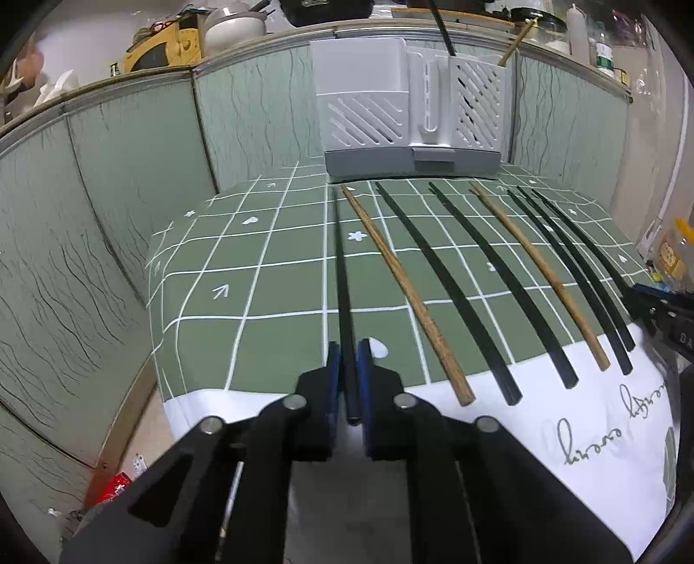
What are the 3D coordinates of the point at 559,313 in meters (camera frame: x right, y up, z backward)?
(0.137, -0.017, -0.131)

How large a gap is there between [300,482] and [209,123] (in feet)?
2.93

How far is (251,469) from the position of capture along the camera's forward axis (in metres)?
0.05

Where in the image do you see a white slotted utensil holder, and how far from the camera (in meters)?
(408,113), 0.250 meters

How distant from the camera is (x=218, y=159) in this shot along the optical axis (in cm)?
71.2

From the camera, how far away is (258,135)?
64.9 centimetres

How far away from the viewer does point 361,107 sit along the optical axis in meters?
0.25

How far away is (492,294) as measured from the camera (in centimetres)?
15.0

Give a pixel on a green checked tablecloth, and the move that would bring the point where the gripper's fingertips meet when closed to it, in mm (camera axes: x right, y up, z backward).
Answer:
[260, 282], offset (-57, 38, -42)

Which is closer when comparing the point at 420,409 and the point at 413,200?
the point at 420,409

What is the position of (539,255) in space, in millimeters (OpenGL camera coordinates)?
(153, 25, -170)

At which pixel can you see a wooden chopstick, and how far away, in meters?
(412, 292), 0.156 meters

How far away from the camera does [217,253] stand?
203 mm

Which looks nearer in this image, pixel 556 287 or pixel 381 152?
pixel 556 287

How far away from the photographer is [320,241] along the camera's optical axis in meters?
0.20

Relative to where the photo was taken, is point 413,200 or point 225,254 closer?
point 225,254

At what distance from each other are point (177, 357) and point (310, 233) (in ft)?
0.46

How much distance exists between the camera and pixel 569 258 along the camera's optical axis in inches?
6.71

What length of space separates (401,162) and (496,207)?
0.12 meters

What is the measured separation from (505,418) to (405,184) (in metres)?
0.26
